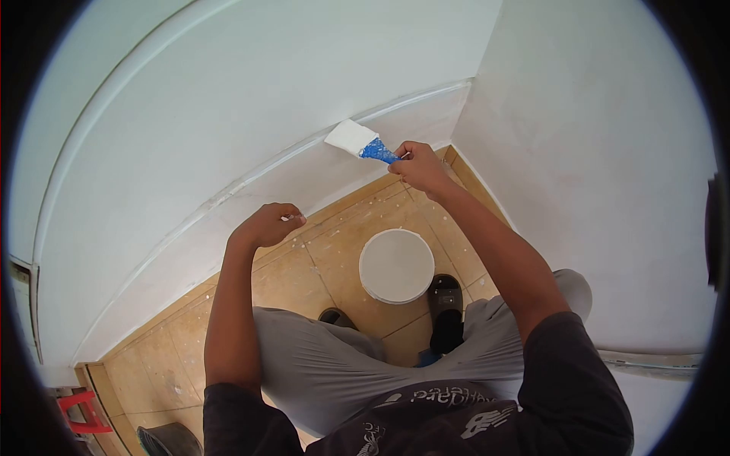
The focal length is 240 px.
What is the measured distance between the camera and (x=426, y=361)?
646 millimetres

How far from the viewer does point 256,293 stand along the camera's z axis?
744 millimetres

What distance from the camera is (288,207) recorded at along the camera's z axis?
40.1 centimetres

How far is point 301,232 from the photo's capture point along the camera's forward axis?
2.563ft

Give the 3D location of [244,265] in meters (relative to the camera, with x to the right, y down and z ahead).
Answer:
(-0.175, 0.047, 0.302)

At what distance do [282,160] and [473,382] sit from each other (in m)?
0.55

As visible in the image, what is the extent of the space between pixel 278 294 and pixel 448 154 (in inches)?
30.90

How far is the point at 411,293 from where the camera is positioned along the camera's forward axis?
2.194 ft

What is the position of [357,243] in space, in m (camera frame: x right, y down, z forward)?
(-0.030, 0.037, 0.768)

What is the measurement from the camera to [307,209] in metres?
0.68

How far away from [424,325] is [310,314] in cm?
36.8

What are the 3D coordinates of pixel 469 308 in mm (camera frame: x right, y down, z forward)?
(271, 199, 548)

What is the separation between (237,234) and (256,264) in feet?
1.65

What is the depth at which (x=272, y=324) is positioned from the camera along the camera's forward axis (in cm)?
34.6

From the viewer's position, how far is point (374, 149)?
0.42 metres

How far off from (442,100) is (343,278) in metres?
0.60

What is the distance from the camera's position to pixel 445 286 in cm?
68.8

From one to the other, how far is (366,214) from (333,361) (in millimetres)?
528
